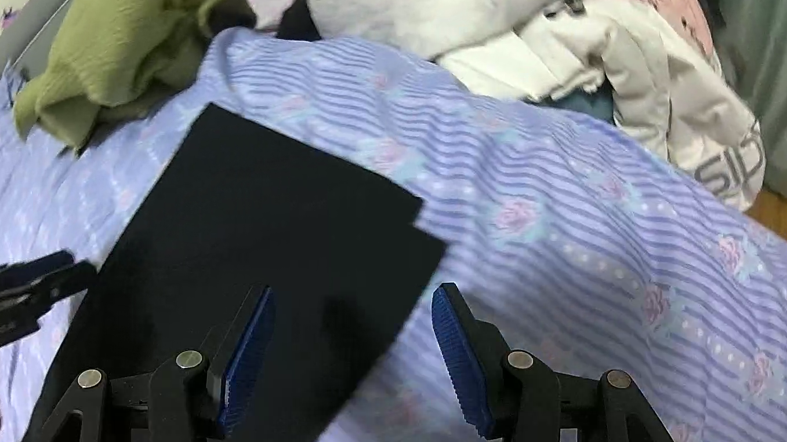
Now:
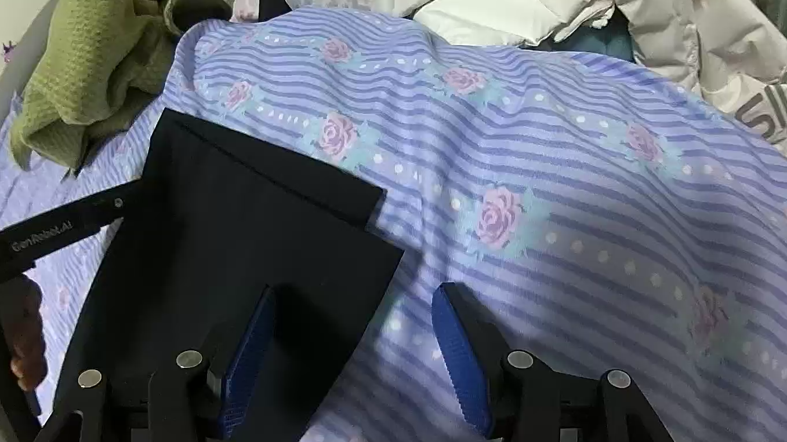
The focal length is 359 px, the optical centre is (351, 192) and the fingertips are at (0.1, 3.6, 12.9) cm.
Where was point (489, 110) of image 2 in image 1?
[506, 147]
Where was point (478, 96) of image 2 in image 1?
[500, 136]
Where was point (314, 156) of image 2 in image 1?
[367, 168]
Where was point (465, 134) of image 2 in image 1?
[491, 162]
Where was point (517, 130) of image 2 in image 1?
[531, 161]
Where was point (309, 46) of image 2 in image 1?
[360, 76]
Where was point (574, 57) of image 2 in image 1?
[568, 116]
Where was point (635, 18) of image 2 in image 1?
[620, 88]
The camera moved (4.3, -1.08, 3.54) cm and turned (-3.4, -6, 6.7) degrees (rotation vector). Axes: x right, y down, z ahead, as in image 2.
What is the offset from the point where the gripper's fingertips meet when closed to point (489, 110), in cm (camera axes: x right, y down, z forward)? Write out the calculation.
In image 1: (506, 147)
Lens distortion: too large to triangulate
Depth: about 12.7 cm
Right of the camera: about 5.2 cm
Down from the camera: about -3.1 cm
From the fingertips = (right, down, depth) - fingertips = (5.2, -3.1, 12.7) - (0.1, 3.6, 12.9) = (5.1, -6.7, -0.2) cm
Between the fingers? no
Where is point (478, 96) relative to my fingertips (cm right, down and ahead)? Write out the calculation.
In image 1: (500, 136)
Lens distortion: small
Corrected for the turn = (500, 136) rotated by (3.4, 6, -6.7) degrees = (539, 90)
Parallax in x = 539 - 478 = 61 px
Pixels from centre = 539 - 351 = 188 px
Depth = (focal length * move right - pixels from centre * move ahead) / parallax = (359 * 4.3 - 188 * 3.54) / 61 = (1543.7 - 665.52) / 61 = 878.18 / 61 = 14.4 cm
Right of the camera: about 5.4 cm
Down from the camera: about -4.1 cm
From the fingertips = (right, down, depth) - fingertips = (5.4, -4.1, 14.4) - (0.1, 3.6, 12.9) = (5.3, -7.7, 1.5) cm
Between the fingers? no
